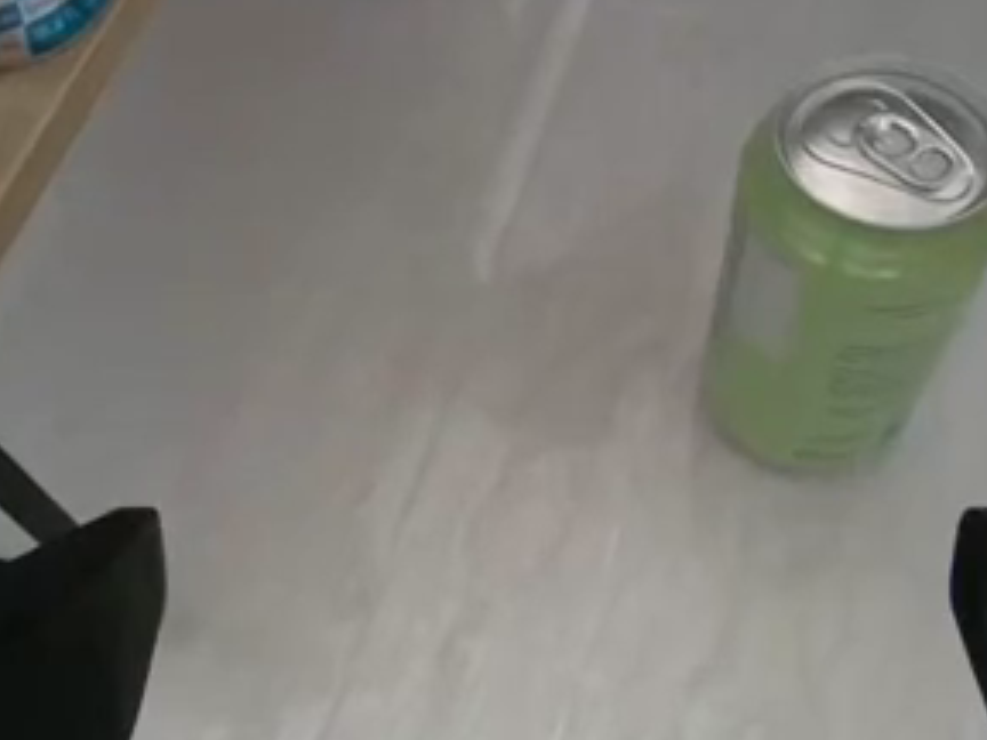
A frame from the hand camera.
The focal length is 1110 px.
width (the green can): 6.6 centimeters
